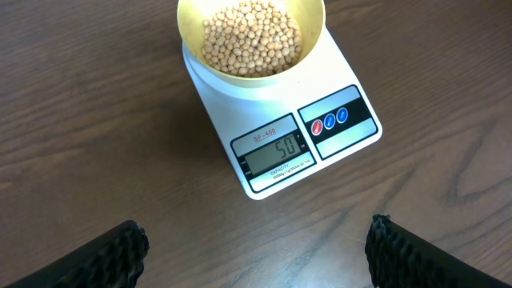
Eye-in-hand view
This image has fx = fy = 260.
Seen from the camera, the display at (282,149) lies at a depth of 24.9 centimetres.
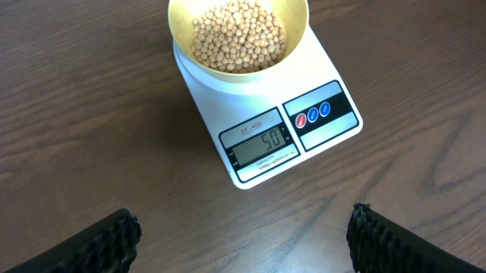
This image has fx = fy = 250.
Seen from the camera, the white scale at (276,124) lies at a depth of 25.2 centimetres.
